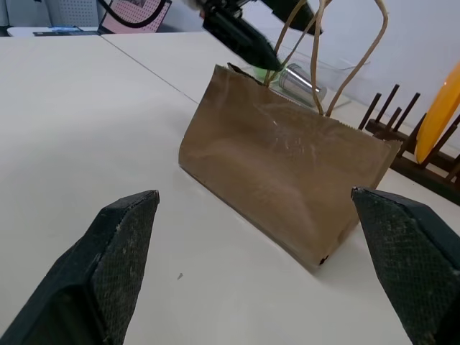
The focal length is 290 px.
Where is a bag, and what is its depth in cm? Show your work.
Position in the image: (283, 163)
Opposite edges: (253, 224), (307, 108)
Span in the image = √((307 − 253)² + (224 − 108)²) = 128 px
Actual span ≈ 12.5 cm
Depth = focal length × actual span / span in the image = 290 × 12.5 / 128 = 28.3 cm
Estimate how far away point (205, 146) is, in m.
0.312
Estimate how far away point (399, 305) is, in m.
0.074
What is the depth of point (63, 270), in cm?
5.8
